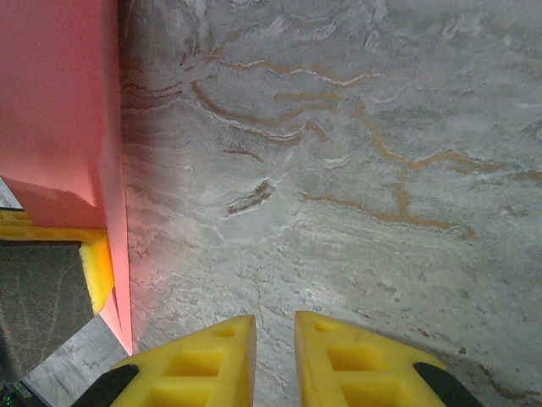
Input: Point (53, 219) is how far from point (340, 195)?
(A) 13.5 centimeters (B) 23.4 centimeters (C) 40.5 centimeters
Output: A
Input: Which of point (340, 195) and point (83, 203) is the camera farther from?
(A) point (83, 203) (B) point (340, 195)
Output: A
Input: Nearer to camera: point (120, 143), or point (308, 295)?
(A) point (308, 295) (B) point (120, 143)
Output: A
Input: At what distance from the camera does point (53, 219) appear?
(A) 7.6 centimeters (B) 3.8 centimeters (C) 15.3 centimeters
Output: C
Input: Camera distance of point (107, 251)?
(A) 26.1 centimeters (B) 15.2 centimeters
Output: B
